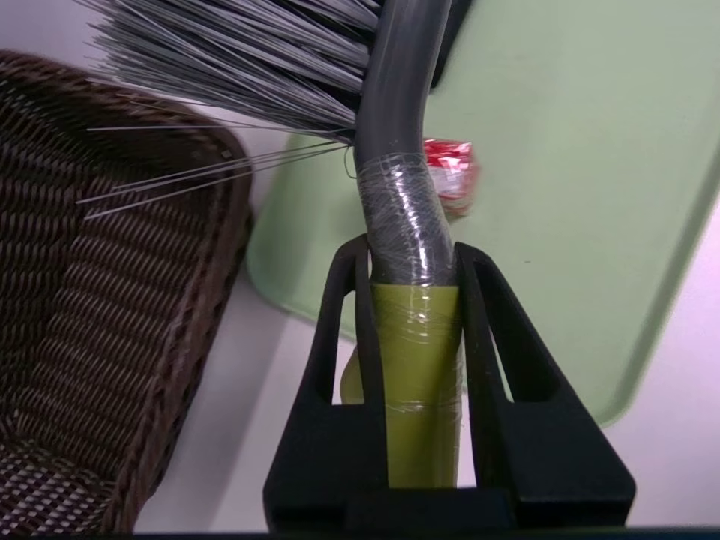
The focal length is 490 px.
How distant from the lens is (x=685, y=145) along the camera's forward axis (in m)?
0.29

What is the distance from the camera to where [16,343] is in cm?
37.4

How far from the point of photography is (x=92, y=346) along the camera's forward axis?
0.38m

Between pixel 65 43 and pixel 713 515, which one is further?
pixel 65 43

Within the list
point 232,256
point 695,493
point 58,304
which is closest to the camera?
point 232,256

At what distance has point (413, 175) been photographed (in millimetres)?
116

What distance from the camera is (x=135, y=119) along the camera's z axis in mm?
282

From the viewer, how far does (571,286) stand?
304 mm

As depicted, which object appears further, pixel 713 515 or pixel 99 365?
pixel 99 365

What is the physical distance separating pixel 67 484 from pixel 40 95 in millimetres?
273

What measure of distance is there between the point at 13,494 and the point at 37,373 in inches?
3.55

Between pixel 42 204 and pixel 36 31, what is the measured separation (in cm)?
17.9

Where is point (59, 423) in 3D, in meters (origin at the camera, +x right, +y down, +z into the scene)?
(-0.234, 0.120, 0.381)

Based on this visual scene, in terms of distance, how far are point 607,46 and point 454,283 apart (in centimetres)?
27.9

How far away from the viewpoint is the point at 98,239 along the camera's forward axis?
1.247 ft

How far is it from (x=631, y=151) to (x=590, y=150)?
2.4 cm

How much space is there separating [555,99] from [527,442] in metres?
0.29

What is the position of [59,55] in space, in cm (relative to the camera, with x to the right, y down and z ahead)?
(-25.4, -18.2, 41.5)

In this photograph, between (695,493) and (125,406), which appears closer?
(695,493)

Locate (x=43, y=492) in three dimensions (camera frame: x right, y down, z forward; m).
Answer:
(-0.228, 0.161, 0.352)

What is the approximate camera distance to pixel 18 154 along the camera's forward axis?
32.4 cm

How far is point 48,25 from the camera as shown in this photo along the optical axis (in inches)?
16.51

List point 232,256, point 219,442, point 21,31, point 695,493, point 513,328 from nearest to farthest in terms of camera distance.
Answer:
point 513,328 < point 232,256 < point 695,493 < point 219,442 < point 21,31
